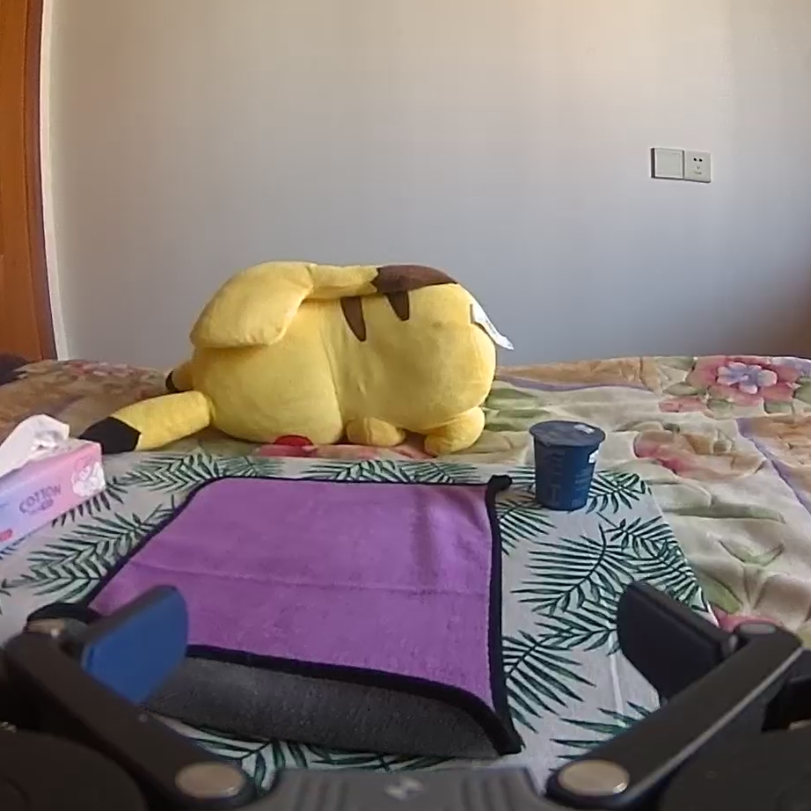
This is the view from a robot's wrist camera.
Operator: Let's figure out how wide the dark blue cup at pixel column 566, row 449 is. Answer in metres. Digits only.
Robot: 0.051
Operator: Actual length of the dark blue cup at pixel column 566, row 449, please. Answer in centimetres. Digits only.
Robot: 7.7
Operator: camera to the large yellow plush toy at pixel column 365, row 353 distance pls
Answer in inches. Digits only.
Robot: 28.9
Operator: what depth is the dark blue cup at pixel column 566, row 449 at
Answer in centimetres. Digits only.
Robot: 52.4
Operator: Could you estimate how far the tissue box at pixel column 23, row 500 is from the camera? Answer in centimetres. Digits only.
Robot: 48.0
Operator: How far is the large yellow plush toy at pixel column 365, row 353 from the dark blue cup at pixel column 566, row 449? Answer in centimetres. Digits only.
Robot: 29.3
